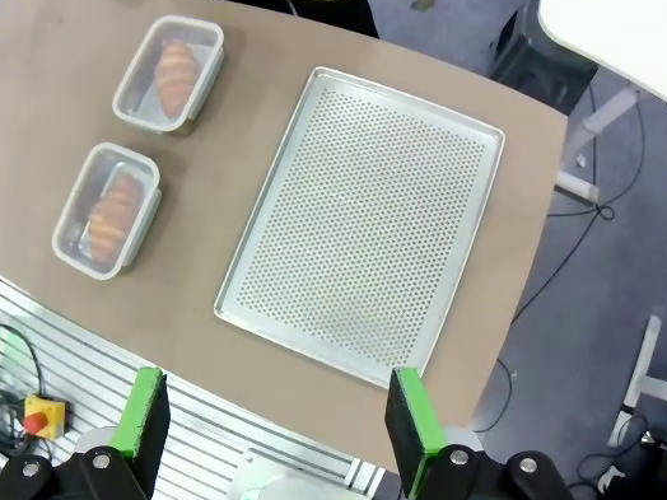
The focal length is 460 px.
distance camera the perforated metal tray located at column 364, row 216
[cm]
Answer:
64.2
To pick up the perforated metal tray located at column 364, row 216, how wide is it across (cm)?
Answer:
31.0
